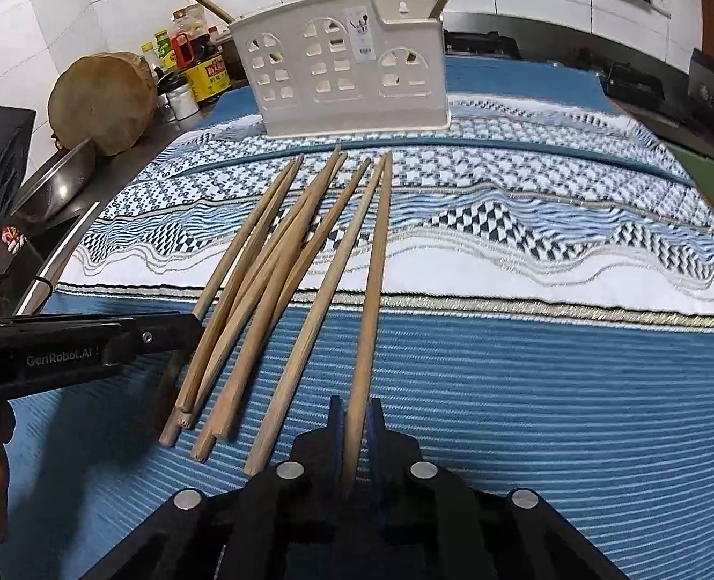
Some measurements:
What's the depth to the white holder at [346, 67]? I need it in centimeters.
24.3 cm.
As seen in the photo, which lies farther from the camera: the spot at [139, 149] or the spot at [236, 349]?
The spot at [139, 149].
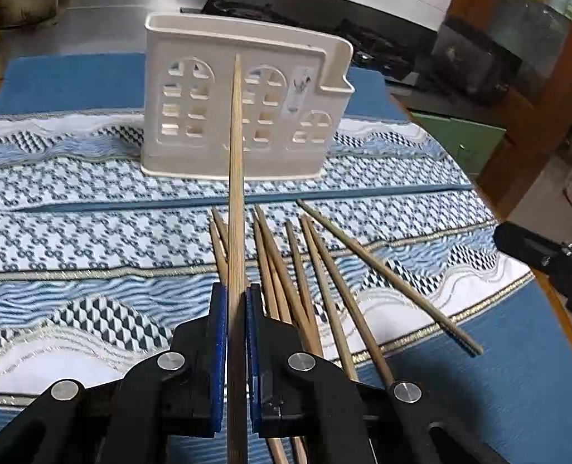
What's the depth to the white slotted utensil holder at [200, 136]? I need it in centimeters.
29.0 cm.
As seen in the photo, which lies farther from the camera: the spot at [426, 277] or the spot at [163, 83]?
The spot at [426, 277].
